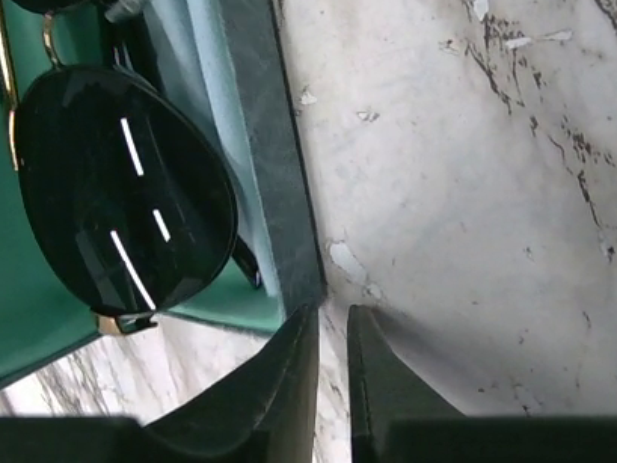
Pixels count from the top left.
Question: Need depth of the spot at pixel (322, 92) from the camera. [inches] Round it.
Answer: Along the camera's viewing axis, the spot at pixel (322, 92) is 5 in out.

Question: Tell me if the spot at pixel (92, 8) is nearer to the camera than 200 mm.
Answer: Yes.

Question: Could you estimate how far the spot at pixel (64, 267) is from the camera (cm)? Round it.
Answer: The estimated depth of the spot at pixel (64, 267) from the camera is 16 cm.

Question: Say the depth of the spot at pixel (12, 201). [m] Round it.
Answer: The camera is separated from the spot at pixel (12, 201) by 0.17 m.

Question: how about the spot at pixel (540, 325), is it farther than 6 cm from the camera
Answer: Yes.

